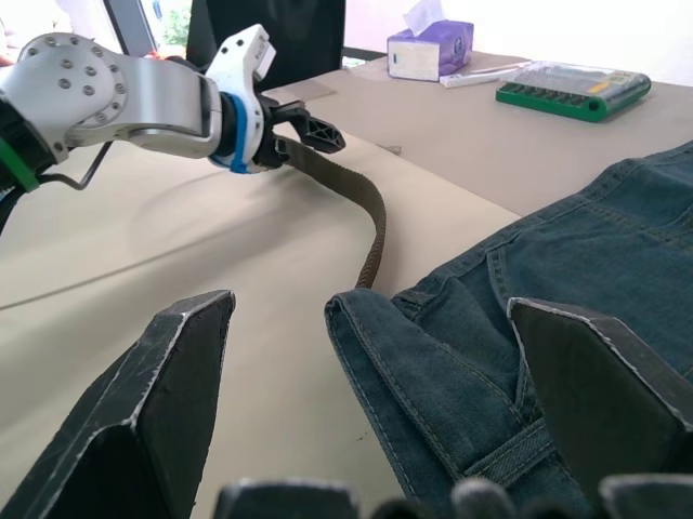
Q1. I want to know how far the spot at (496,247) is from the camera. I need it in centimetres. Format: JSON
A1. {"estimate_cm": 30.3}

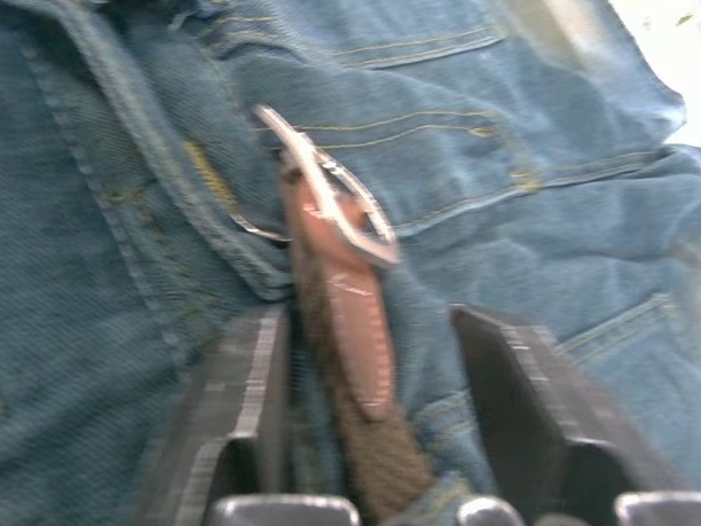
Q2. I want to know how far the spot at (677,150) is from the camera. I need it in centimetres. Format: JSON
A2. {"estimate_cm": 27.2}

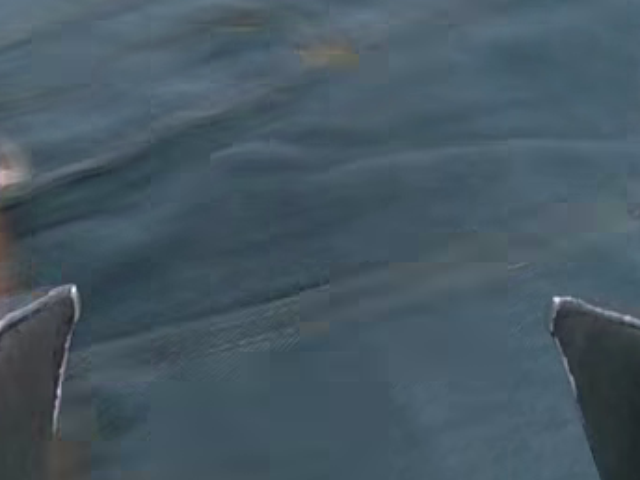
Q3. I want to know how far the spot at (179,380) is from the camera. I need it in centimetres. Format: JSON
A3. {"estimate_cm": 16.7}

